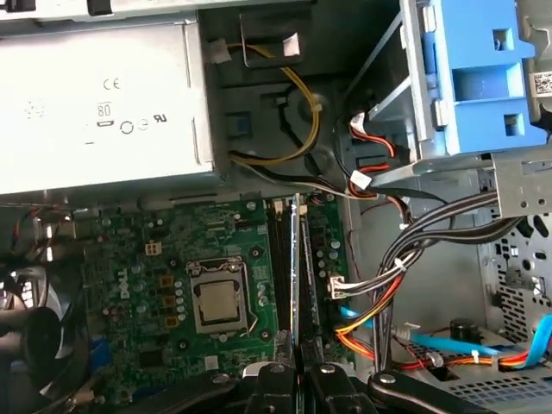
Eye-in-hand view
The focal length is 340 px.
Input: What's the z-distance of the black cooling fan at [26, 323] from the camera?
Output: around 19.8 cm
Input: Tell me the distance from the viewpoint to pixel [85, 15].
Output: around 16.3 cm
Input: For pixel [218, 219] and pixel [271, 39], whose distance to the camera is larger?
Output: pixel [218, 219]
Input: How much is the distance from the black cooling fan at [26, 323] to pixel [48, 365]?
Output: around 3.7 cm
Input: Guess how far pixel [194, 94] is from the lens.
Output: around 17.2 cm
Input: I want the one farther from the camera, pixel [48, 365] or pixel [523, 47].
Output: pixel [48, 365]
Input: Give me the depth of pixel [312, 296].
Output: around 29.6 cm
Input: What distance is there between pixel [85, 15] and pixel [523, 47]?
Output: around 21.5 cm
